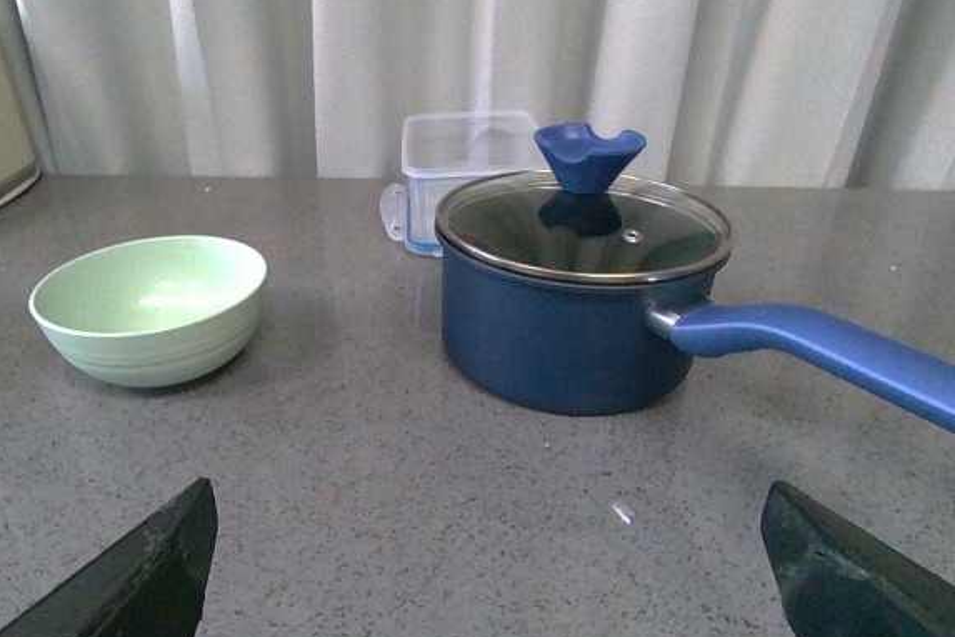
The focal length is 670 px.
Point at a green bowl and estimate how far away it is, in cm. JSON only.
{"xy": [157, 310], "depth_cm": 45.2}
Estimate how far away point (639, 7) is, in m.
0.640
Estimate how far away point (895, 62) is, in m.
0.698
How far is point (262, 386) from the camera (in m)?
0.402
